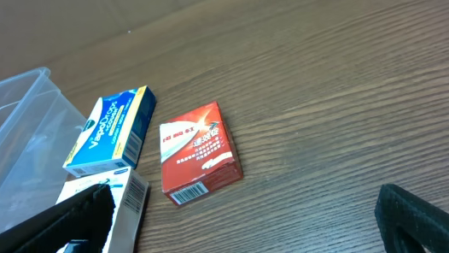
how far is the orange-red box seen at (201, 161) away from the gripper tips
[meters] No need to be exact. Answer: 0.16 m
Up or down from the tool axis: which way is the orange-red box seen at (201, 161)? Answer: down
